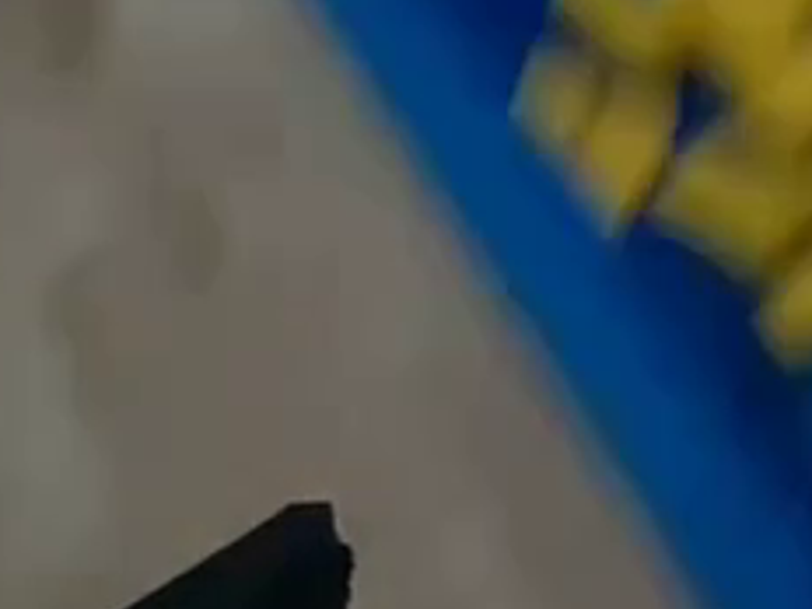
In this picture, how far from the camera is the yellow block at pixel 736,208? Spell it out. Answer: four hundred ten millimetres
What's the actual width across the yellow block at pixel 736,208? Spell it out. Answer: thirty-eight millimetres
